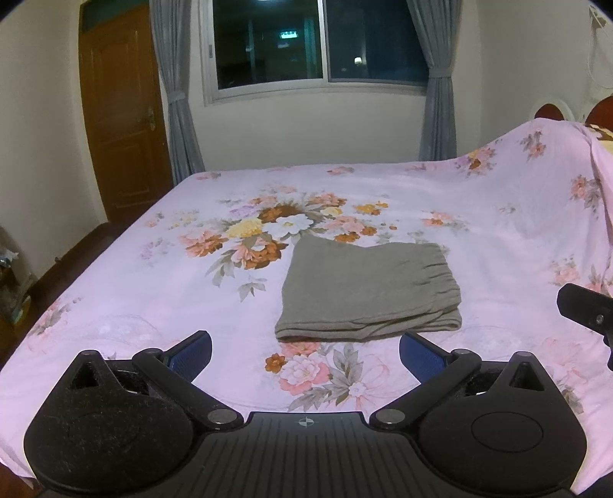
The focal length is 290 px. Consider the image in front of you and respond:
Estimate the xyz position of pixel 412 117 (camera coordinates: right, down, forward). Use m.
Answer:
(0.793, -1.095, 1.821)

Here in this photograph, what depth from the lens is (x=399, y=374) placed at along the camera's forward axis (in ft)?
1.171

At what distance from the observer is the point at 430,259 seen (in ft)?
1.594

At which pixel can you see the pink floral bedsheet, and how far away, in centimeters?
(134, 290), 55.5 centimeters

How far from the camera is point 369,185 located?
1.021 m

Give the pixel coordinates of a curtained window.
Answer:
[317,46]

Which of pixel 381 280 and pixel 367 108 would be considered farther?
pixel 367 108

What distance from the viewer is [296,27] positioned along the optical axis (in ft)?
5.054

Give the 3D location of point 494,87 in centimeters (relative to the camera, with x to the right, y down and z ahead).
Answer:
(136.1, -128.4, 142.4)

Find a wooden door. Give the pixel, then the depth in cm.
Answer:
[122,114], 174.6 cm

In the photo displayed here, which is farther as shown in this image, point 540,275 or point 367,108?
point 367,108

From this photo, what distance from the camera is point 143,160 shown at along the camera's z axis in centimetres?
196.4

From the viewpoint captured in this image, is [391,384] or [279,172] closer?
[391,384]

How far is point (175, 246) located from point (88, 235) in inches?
85.98

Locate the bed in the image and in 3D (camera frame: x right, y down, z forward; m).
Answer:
(147, 306), at (-0.322, 0.084, 0.514)

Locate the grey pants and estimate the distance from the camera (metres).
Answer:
(365, 290), 0.466 metres

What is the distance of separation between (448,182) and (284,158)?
4.357 feet

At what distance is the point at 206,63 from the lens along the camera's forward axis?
1633 millimetres

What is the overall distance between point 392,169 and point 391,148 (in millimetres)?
885

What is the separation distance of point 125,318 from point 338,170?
3.443ft

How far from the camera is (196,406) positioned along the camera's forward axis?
0.212 ft

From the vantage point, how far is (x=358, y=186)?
101.9 centimetres
